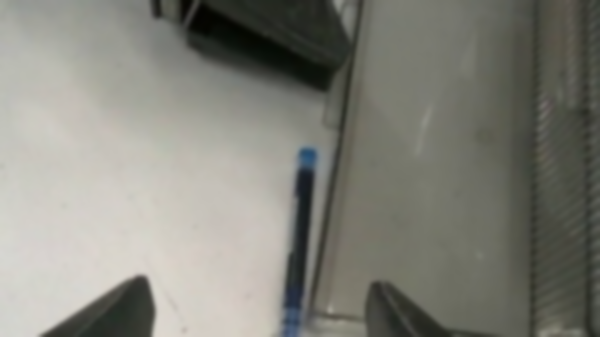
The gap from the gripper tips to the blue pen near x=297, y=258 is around 17.5 centimetres.
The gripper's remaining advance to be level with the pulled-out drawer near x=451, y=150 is 17.1 centimetres.
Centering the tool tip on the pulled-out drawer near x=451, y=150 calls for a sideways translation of 9.5 centimetres right.
